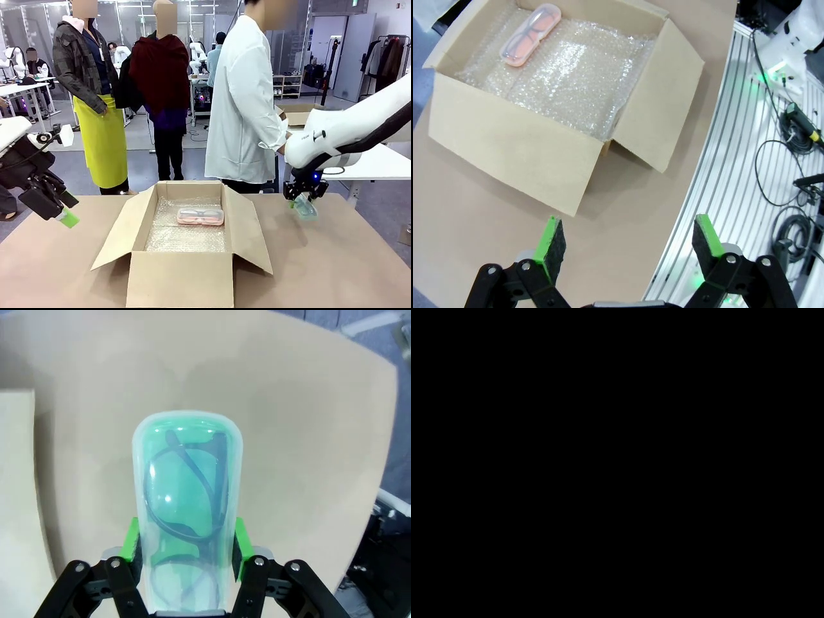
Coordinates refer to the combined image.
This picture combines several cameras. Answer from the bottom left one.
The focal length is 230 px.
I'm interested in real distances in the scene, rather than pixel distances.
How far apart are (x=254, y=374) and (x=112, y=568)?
17.9cm

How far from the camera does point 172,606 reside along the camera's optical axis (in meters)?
0.134

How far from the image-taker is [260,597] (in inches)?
3.12

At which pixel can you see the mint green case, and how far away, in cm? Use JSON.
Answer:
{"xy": [186, 515], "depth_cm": 12.8}

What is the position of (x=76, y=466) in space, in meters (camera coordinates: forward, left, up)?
(0.196, 0.122, 0.002)

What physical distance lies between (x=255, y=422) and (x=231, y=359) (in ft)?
0.192

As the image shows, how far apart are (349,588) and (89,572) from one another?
187.5 centimetres

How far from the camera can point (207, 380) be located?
7.29 inches

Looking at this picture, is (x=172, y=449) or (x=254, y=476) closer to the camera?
(x=172, y=449)

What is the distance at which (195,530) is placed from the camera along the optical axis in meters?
0.129

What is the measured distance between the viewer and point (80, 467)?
0.644 ft

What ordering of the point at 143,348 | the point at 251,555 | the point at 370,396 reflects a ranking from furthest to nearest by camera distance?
the point at 370,396, the point at 143,348, the point at 251,555

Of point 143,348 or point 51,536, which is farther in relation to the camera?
point 51,536

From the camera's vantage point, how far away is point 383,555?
1.021m

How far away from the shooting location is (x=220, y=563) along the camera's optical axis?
133 millimetres

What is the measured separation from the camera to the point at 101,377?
6.92 inches

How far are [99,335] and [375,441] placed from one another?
305 millimetres

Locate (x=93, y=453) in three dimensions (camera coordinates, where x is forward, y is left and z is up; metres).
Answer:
(0.194, 0.102, 0.014)
